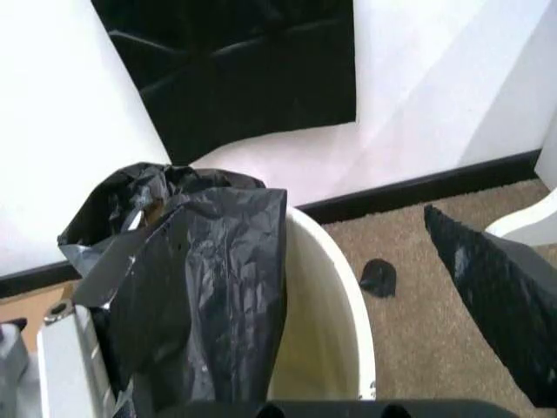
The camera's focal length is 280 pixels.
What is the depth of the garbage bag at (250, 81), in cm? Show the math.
Real size ≈ 30.9 cm
Opposite edges: (134, 81), (355, 81)
Size in the image = 355 - 134 = 221 px
Depth = focal length * real size / size in the image = 280 * 30.9 / 221 = 39.1 cm
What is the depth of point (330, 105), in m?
0.409
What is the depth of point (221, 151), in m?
0.493
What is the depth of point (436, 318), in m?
0.444
